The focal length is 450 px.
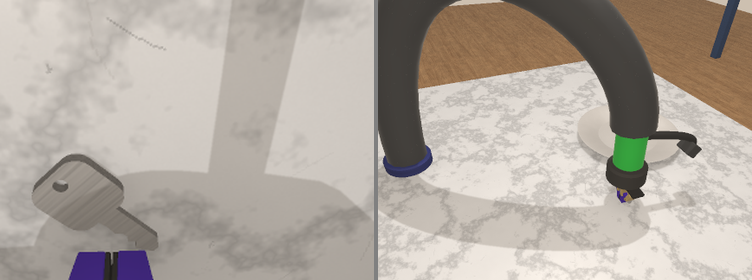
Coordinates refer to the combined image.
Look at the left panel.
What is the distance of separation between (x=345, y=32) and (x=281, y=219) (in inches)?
2.19

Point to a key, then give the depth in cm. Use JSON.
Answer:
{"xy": [89, 200], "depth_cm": 11.5}

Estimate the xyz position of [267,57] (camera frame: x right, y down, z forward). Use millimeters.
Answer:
(18, -18, 103)

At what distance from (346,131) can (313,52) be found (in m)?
0.025

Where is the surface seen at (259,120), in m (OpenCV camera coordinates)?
(0.018, -0.005, 0.112)

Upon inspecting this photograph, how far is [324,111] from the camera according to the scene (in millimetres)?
114

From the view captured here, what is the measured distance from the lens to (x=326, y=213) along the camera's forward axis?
0.134 metres

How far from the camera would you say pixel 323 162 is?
123 millimetres

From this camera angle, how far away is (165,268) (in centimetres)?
13.8

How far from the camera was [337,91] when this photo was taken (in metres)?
0.111

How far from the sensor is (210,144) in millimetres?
114

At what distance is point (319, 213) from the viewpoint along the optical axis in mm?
134

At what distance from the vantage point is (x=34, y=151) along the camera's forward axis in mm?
108
